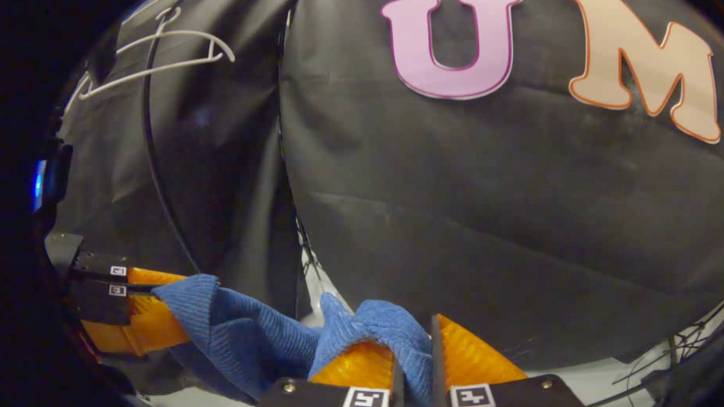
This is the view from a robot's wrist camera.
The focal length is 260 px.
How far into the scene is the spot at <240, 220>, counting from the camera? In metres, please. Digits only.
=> 0.734
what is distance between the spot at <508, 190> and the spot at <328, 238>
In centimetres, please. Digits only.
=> 61.9
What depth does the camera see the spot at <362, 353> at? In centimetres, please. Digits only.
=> 9.8
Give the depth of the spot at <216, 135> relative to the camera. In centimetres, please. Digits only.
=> 58.0
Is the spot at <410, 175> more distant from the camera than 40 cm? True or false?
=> true
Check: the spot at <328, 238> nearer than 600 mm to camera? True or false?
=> false
